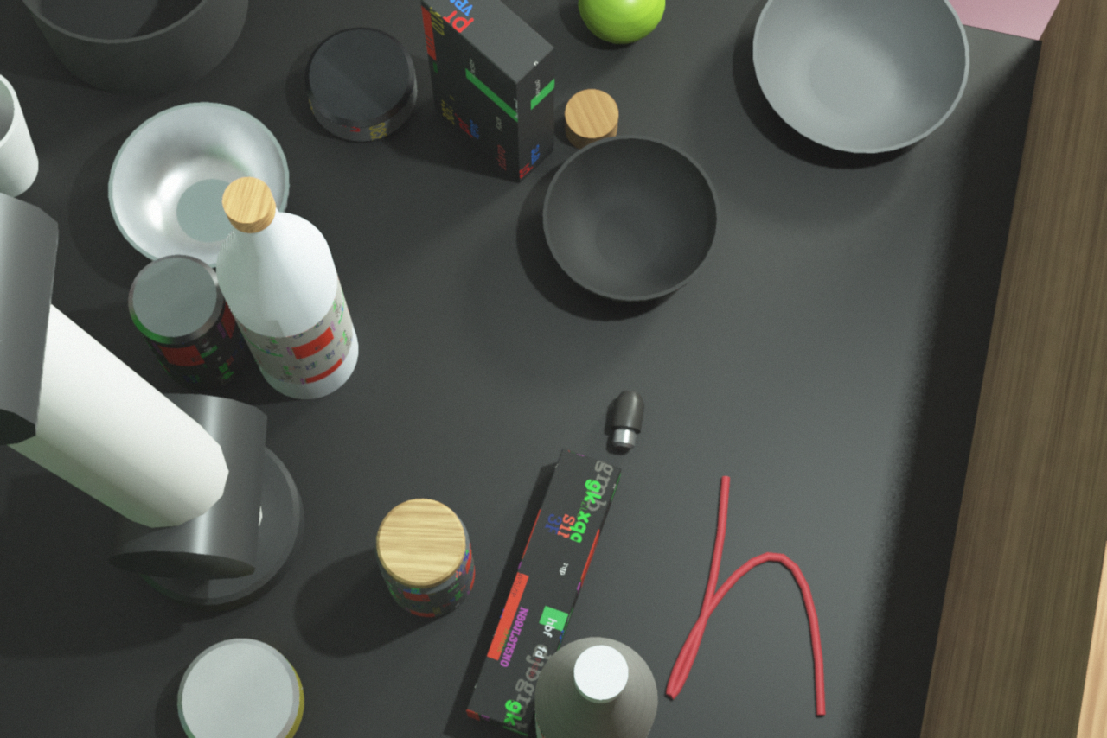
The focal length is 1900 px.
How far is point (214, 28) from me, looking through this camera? 1.45 meters.
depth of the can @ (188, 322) 1.31 meters.
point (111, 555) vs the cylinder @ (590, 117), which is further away The cylinder @ (590, 117).
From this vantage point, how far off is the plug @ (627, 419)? 1.39 meters.
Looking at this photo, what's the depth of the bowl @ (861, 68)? 1.50 meters.
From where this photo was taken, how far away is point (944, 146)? 1.48 meters.
